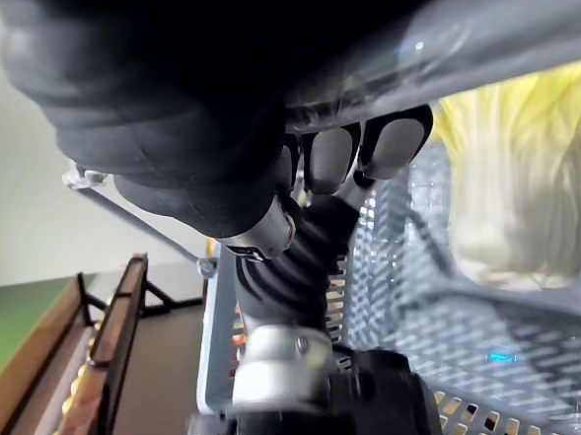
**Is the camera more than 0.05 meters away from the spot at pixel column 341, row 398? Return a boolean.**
True

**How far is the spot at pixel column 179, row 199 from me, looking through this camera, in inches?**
It's about 2.7 inches away.

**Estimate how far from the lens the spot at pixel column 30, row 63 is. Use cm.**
I'd say 4.2 centimeters.

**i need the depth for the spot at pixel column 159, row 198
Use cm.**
Maybe 6.8 centimeters.

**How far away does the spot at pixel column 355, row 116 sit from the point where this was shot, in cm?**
Roughly 7.5 centimeters.

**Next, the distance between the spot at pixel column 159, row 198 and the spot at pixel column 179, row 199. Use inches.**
It's about 0.2 inches.

